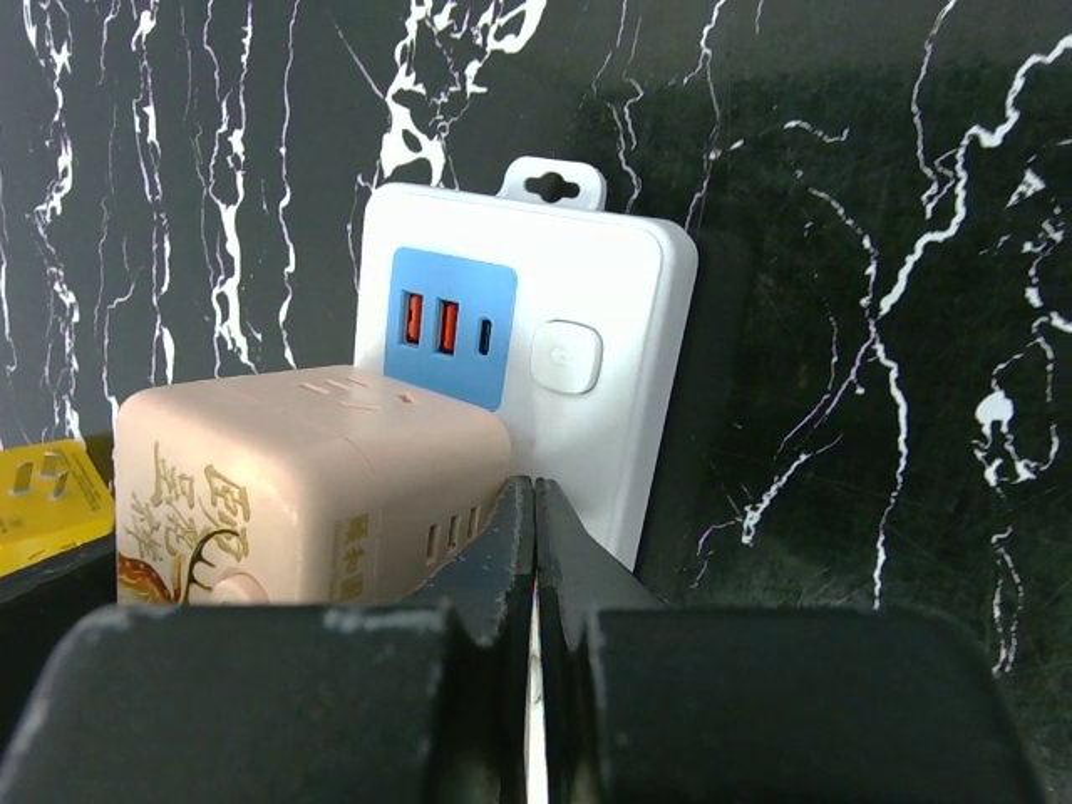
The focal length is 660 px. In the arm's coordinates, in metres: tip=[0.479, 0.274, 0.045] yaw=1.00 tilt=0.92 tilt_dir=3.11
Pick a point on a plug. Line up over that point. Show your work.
Plug: at (332, 484)
Spot straight below the gripper: (534, 494)
Error right in the picture ≈ -0.001 m
Error up in the picture ≈ 0.013 m
Picture right, in the arm's axes = (cos(yaw), sin(yaw)) = (cos(1.00), sin(1.00)) = (0.540, 0.841)
Picture up, in the arm's axes = (-sin(yaw), cos(yaw)) = (-0.841, 0.540)
Move = error right * picture right + error up * picture up = -0.001 * (0.540, 0.841) + 0.013 * (-0.841, 0.540) = (-0.011, 0.006) m
New position = tip + move = (0.479, 0.274) + (-0.011, 0.006) = (0.468, 0.280) m
Distance to move = sqrt((-0.011)^2 + 0.006^2) = 0.013 m
Lined up before the move (within 0.02 m)? 0.013 < 0.02, so yes
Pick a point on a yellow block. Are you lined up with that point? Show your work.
Yellow block: at (57, 506)
Spot straight below the gripper: (534, 494)
Error right in the picture ≈ -0.317 m
Error up in the picture ≈ -0.053 m
Picture right, in the arm's axes = (cos(yaw), sin(yaw)) = (cos(1.00), sin(1.00)) = (0.540, 0.841)
Picture up, in the arm's axes = (-sin(yaw), cos(yaw)) = (-0.841, 0.540)
Move = error right * picture right + error up * picture up = -0.317 * (0.540, 0.841) + (-0.053) * (-0.841, 0.540) = (-0.127, -0.295) m
New position = tip + move = (0.479, 0.274) + (-0.127, -0.295) = (0.352, -0.021) m
Distance to move = sqrt((-0.127)^2 + (-0.295)^2) = 0.321 m
Lined up (within 0.02 m)? 0.321 >= 0.02, so no
